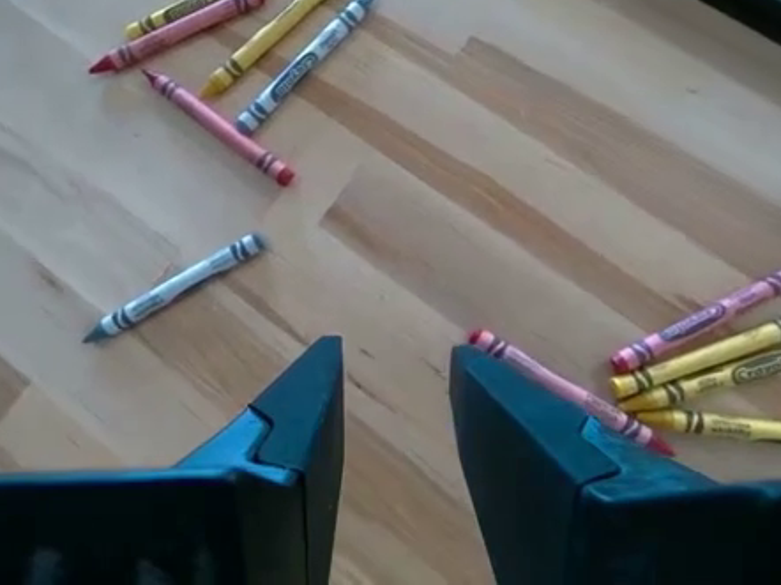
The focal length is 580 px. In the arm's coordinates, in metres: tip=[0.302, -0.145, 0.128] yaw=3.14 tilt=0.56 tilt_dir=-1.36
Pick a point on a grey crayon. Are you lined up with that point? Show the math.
Grey crayon: pixel (179, 288)
Where the gripper would land: (424, 372)
Offset right in the image ≈ -0.107 m
Offset up in the image ≈ 0.036 m
Image right, in the arm's axes = (cos(yaw), sin(yaw)) = (cos(3.14), sin(3.14)) = (-1.000, 0.002)
Image up, in the arm's axes = (-sin(yaw), cos(yaw)) = (-0.002, -1.000)
Move = offset right × image right + offset up × image up = -0.107 × (-1.000, 0.002) + 0.036 × (-0.002, -1.000) = (0.107, -0.036) m
Target = tip + move = (0.302, -0.145) + (0.107, -0.036) = (0.409, -0.181) m
Distance to move = √(0.107² + (-0.036)²) = 0.113 m
Lined up (within 0.02 m)? 0.113 ≥ 0.02, so no
